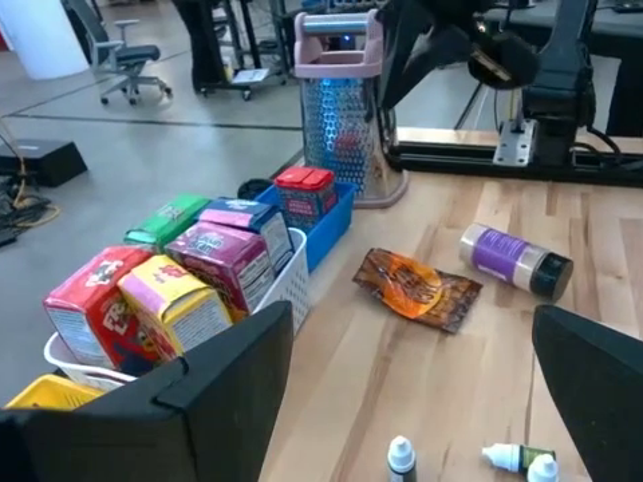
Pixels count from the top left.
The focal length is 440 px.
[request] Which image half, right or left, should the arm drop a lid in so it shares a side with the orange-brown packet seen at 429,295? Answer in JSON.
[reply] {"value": "right"}
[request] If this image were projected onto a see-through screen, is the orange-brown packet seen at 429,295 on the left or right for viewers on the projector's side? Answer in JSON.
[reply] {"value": "right"}
